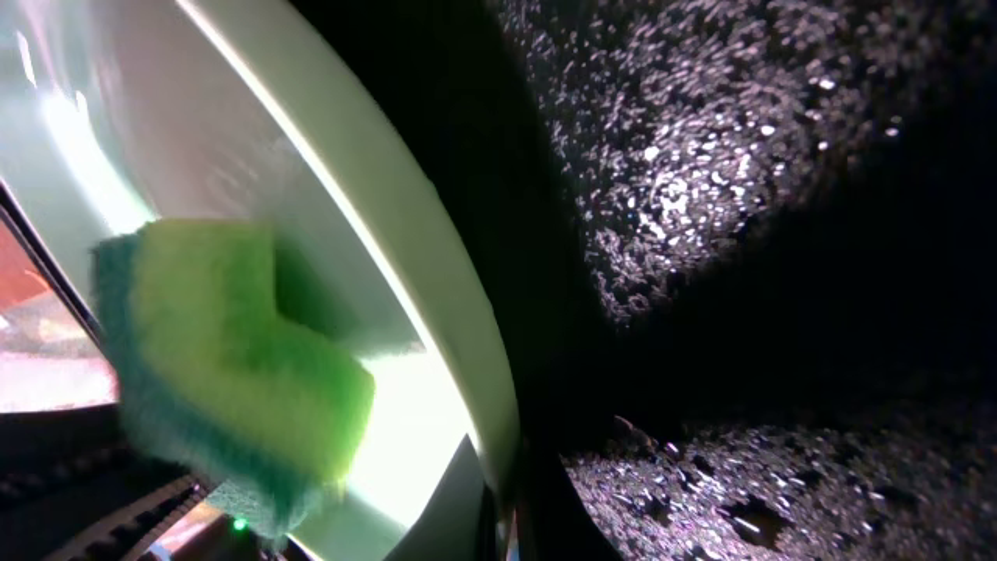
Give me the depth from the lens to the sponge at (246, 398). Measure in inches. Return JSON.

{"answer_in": 3.8}

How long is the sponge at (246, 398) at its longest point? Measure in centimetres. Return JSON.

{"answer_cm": 6.1}

